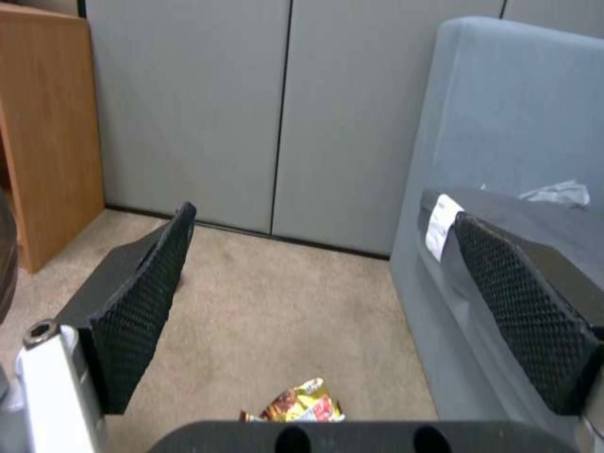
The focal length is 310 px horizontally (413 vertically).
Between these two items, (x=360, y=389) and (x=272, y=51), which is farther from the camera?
(x=272, y=51)

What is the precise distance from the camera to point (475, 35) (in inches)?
26.50

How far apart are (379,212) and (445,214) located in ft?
1.355

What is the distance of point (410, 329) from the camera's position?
2.529 feet

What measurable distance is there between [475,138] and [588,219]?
256 millimetres

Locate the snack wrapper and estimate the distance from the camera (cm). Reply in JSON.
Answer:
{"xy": [299, 402], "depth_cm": 53.2}

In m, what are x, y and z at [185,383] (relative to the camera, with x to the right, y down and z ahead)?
(-0.215, 0.217, 0.557)

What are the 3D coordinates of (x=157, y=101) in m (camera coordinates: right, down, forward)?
(-0.425, -0.272, 0.887)

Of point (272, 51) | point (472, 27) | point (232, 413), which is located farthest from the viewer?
point (272, 51)

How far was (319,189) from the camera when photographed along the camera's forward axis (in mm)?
964

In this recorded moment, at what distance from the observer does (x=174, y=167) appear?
94.6 centimetres

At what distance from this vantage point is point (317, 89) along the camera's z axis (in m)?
0.874

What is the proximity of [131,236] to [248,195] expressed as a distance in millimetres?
356

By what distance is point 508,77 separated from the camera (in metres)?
0.682

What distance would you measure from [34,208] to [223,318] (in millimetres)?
478

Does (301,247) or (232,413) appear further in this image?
(301,247)

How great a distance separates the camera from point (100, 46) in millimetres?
840

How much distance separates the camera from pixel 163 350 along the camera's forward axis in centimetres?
60.8
